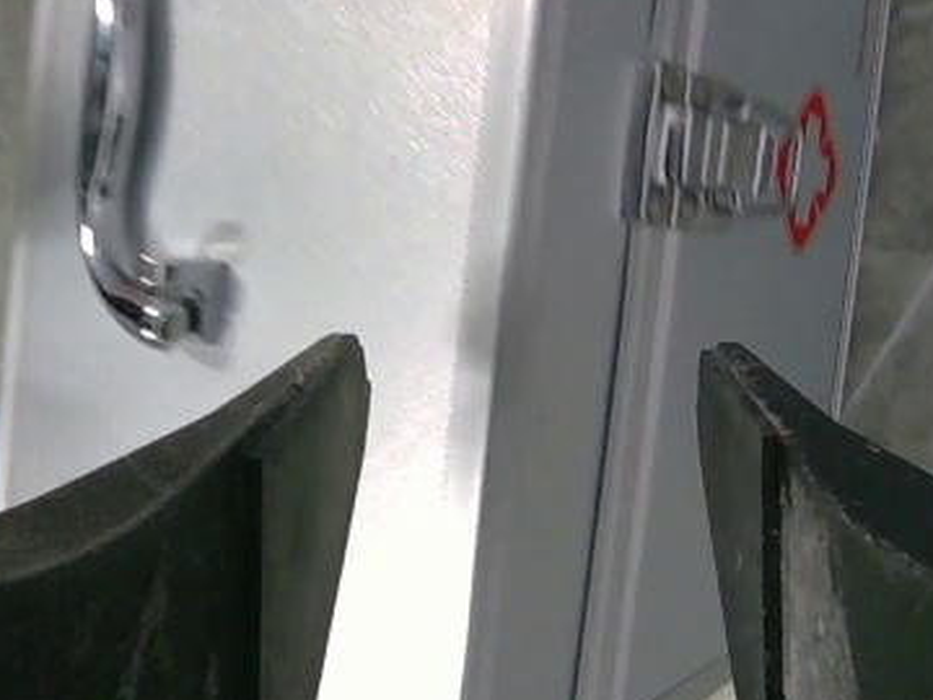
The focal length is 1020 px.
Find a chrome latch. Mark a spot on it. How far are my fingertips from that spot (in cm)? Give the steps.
Where the fingertips would meet: at (550, 346), depth ≈ 14.9 cm
Chrome latch: at (716, 162), depth ≈ 20.0 cm
Ahead = object depth - fingertip depth = 20.0 - 14.9 = 5.1 cm
Right of the fingertips ≈ 3.1 cm
Down from the fingertips ≈ -3.0 cm
Straight-line distance = √(ahead² + right² + down²) = √(5.1² + 3.1² + (-3.0)²) = 6.7 cm
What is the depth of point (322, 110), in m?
0.186
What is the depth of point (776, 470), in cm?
9.5
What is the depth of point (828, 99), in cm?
25.3
